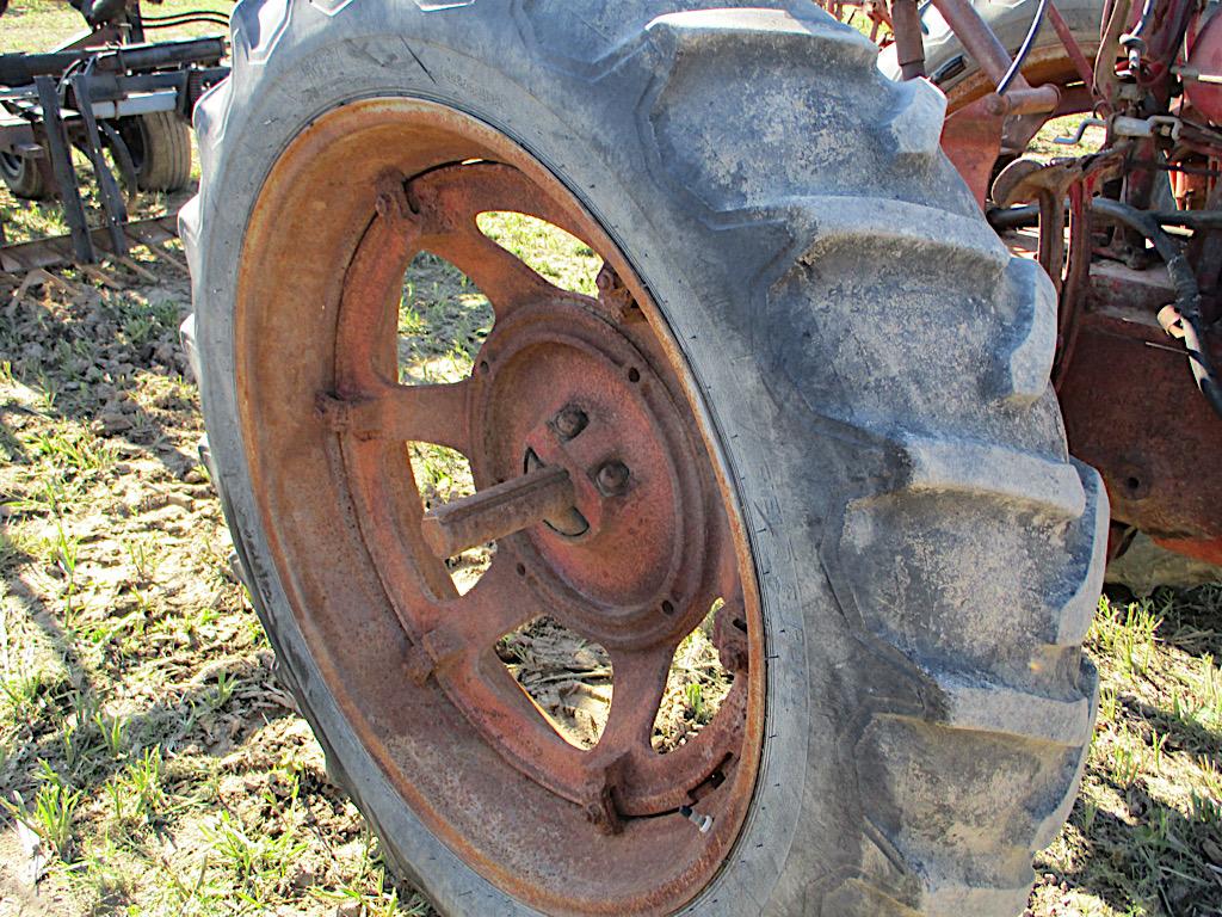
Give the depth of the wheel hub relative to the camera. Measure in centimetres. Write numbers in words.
Two hundred four centimetres.
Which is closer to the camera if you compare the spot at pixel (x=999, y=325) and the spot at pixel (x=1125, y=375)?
The spot at pixel (x=999, y=325).
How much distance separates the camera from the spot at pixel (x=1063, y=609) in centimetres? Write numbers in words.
One hundred fifty-eight centimetres.
